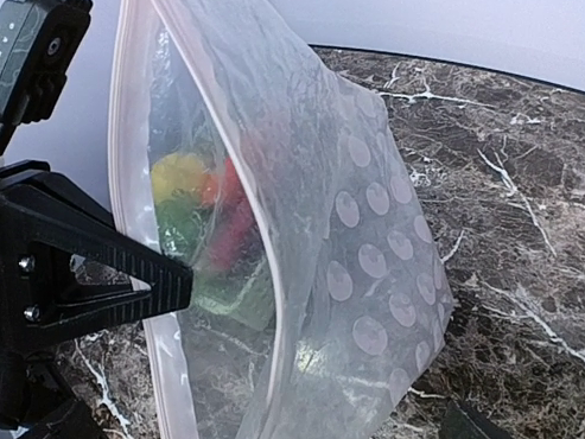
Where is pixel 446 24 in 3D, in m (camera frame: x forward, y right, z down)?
(0.559, 0.245, -0.304)

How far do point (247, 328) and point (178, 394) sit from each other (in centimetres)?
4.0

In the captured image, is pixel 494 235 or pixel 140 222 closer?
pixel 140 222

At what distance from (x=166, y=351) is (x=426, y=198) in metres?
0.376

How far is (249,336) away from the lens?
0.163 meters

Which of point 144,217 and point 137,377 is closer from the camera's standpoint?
point 144,217

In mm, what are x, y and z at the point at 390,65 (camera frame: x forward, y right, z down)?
(624, 164, -251)

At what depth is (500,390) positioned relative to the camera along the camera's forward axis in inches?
12.25

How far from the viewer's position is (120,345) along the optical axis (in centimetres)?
46.9

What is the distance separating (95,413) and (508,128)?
636 millimetres

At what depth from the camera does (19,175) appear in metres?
0.139

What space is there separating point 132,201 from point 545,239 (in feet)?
1.329

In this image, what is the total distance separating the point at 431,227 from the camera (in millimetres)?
434

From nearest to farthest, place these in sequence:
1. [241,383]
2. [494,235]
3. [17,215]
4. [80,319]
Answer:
[17,215] < [80,319] < [241,383] < [494,235]

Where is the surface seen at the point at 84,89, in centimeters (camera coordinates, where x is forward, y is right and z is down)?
(55.0, -31.8, -20.2)

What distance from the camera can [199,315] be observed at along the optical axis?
15.7 cm

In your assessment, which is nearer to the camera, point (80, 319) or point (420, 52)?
point (80, 319)

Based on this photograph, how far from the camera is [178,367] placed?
151mm

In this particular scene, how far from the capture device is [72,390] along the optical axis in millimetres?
447

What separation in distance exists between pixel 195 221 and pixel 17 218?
2.64 inches

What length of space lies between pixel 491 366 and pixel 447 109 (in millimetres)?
350

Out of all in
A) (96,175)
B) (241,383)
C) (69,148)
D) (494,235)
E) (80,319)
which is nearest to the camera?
(80,319)

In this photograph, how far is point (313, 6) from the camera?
2.242 ft
